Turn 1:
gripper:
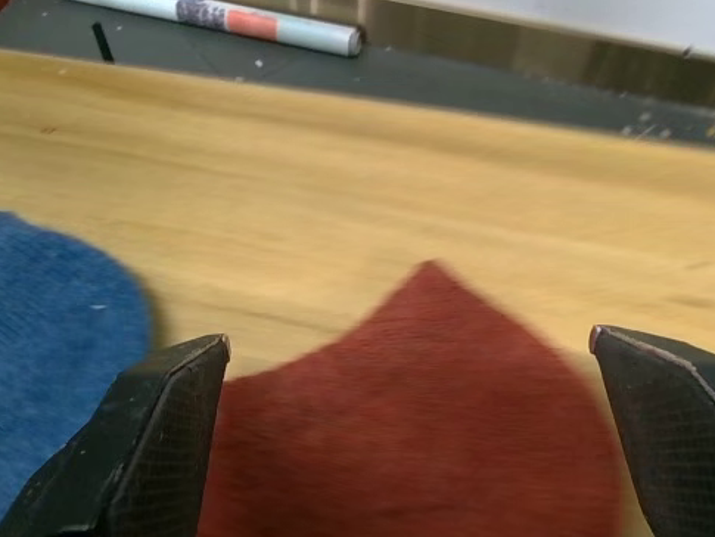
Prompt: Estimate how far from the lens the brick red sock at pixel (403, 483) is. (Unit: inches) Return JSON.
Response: {"result_in": 4.3}

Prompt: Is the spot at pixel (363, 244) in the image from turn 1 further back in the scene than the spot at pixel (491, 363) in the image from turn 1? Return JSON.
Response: {"result": true}

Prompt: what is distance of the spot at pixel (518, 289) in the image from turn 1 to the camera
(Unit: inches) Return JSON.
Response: {"result_in": 5.5}

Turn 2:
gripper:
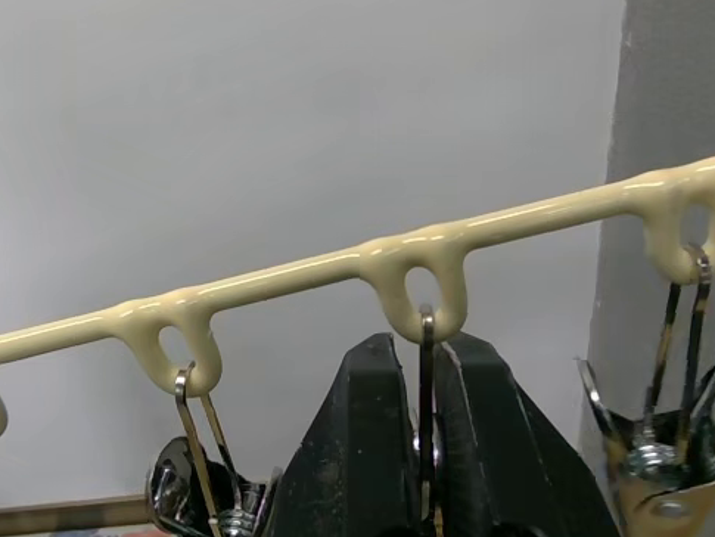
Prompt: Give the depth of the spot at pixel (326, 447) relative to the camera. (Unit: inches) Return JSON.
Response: {"result_in": 2.8}

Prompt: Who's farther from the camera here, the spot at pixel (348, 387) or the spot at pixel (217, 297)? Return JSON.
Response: {"result": "spot at pixel (217, 297)"}

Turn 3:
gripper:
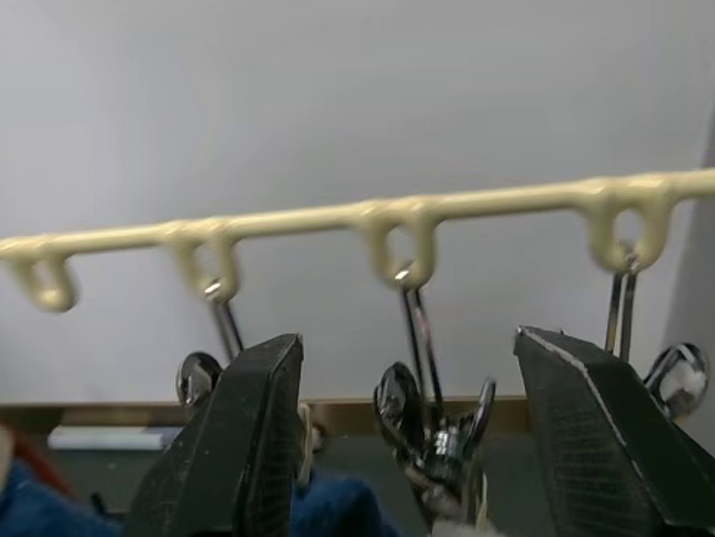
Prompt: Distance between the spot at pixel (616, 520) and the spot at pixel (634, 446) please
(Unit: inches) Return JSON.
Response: {"result_in": 0.4}

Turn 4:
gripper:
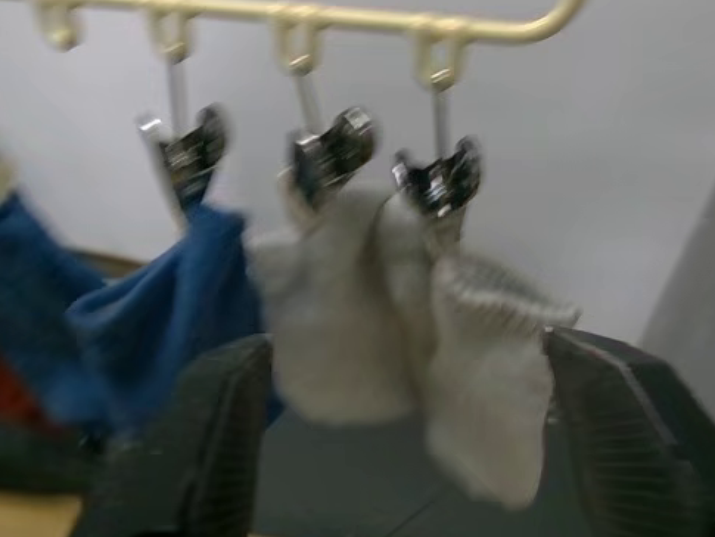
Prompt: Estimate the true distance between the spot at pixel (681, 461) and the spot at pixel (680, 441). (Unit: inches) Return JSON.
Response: {"result_in": 0.1}

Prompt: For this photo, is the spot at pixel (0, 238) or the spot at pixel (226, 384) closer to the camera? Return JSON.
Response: {"result": "spot at pixel (226, 384)"}

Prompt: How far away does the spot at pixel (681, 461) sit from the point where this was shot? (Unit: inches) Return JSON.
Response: {"result_in": 2.5}

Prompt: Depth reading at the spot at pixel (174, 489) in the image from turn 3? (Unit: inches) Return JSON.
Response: {"result_in": 2.6}

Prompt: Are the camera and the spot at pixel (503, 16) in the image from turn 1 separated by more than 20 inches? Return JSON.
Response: {"result": true}

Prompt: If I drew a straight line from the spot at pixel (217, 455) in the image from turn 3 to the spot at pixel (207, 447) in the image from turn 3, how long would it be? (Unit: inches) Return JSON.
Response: {"result_in": 0.1}

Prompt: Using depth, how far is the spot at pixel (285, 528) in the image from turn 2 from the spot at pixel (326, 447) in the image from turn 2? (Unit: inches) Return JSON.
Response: {"result_in": 0.4}

